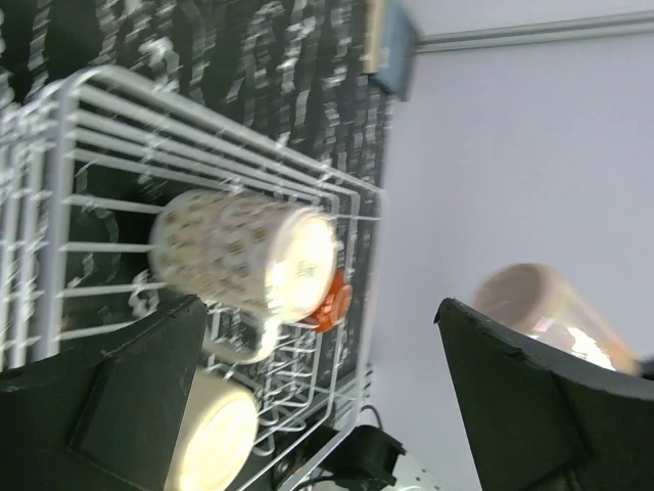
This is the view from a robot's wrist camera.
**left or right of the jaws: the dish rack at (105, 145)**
left

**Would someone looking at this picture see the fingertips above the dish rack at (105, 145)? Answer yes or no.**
no

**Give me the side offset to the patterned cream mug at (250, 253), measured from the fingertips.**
0.050 m left

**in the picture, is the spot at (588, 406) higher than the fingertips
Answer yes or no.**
no

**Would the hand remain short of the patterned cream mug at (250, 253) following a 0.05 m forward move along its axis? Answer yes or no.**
yes

